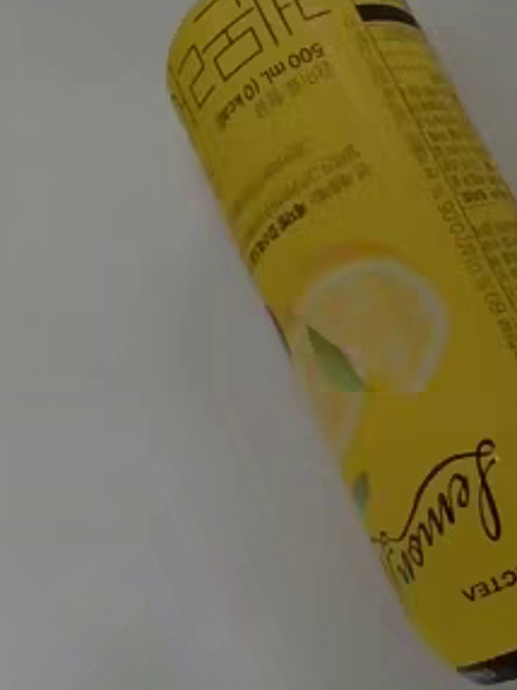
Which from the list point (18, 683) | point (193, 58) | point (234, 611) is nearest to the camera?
point (193, 58)

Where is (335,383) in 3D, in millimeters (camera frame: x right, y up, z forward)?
(17, -8, 203)

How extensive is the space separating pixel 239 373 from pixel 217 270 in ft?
0.107

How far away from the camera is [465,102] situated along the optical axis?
252mm

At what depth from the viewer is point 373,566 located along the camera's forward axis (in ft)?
0.834

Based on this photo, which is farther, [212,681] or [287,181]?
[212,681]

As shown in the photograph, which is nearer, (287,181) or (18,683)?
(287,181)

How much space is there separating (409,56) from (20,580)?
0.690ft

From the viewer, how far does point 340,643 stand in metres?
0.257

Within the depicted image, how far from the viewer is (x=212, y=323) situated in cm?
28.8

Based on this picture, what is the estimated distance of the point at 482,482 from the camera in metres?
0.183

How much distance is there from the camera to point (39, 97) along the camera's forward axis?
12.98 inches

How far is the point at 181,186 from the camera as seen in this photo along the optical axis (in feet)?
0.976

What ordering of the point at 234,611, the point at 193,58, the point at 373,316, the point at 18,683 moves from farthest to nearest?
the point at 18,683 → the point at 234,611 → the point at 193,58 → the point at 373,316

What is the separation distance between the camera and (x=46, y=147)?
327 mm

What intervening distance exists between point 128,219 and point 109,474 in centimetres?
8.2

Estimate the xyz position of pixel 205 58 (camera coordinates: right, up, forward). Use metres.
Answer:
(-0.012, 0.066, 0.224)

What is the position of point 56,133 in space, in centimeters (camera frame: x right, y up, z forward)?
(-6.8, 7.2, 32.5)

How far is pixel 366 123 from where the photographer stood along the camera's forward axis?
20.5 cm

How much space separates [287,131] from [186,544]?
5.29 inches

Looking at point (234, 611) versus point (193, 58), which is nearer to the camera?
point (193, 58)

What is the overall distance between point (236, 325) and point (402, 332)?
0.316 feet

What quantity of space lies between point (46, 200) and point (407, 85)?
155 mm
